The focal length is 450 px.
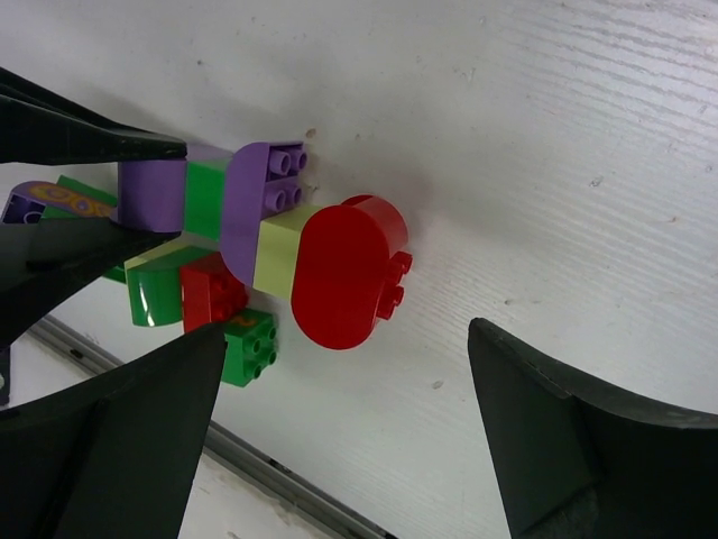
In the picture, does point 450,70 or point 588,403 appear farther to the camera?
point 450,70

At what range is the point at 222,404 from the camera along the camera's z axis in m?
0.296

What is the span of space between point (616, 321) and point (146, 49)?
10.57 inches

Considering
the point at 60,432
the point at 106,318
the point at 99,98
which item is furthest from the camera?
the point at 106,318

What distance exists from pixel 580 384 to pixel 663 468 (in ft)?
0.116

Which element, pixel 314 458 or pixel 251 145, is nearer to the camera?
pixel 251 145

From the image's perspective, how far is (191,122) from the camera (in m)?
0.237

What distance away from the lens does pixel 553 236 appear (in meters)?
0.192

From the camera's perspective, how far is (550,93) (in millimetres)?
175

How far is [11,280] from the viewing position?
138 millimetres

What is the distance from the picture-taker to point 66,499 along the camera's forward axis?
0.230 ft

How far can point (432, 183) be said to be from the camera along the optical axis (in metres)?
0.203

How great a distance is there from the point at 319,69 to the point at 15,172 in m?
0.234

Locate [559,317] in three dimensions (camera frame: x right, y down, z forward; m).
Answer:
(0.090, 0.020, 0.201)

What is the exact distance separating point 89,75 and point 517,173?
241mm

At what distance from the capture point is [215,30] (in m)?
0.216

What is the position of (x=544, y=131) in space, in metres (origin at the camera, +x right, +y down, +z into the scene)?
(0.075, -0.058, 0.180)

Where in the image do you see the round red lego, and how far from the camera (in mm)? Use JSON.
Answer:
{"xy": [342, 264], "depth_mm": 178}
